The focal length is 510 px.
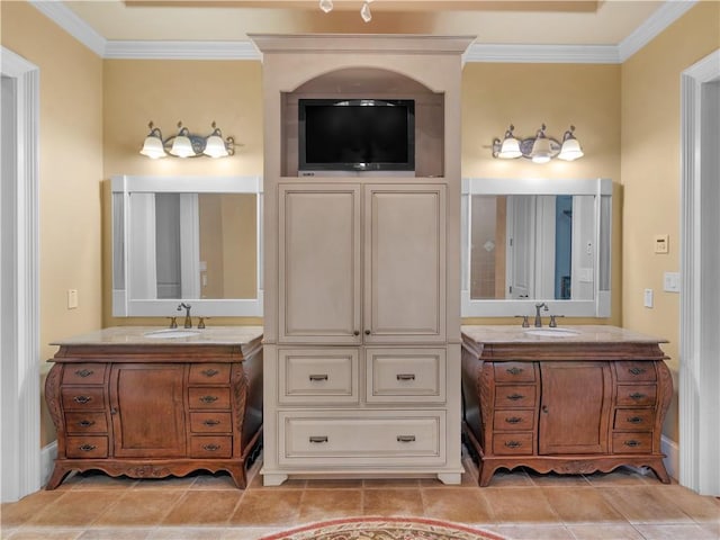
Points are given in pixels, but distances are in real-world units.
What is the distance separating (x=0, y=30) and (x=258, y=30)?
4.42 ft

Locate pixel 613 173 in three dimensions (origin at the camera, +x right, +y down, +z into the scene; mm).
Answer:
(1721, -653, 3451)

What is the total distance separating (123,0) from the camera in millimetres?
2889

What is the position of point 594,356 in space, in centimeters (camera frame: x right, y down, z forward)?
(129, 47, 280)

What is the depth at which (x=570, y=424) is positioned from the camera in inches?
110

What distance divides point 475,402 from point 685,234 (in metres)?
1.48

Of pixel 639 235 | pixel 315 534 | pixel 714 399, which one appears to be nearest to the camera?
pixel 315 534

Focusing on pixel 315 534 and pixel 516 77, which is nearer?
pixel 315 534

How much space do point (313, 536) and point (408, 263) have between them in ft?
4.63

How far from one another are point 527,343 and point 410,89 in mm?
1687

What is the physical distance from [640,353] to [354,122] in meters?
2.09

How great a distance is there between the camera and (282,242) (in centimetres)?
276

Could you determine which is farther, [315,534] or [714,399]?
[714,399]

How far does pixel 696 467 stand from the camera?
275 centimetres

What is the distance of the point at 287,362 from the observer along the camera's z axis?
2787 mm

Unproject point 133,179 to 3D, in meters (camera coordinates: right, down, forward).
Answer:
(-1.50, -0.60, 3.37)

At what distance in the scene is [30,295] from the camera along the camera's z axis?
2717 mm

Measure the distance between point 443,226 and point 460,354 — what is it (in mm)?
740

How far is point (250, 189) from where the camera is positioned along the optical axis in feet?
11.1

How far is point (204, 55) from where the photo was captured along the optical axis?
133 inches

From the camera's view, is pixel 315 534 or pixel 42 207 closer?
pixel 315 534

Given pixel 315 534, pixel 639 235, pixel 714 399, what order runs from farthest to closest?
1. pixel 639 235
2. pixel 714 399
3. pixel 315 534

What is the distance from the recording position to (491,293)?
11.2ft
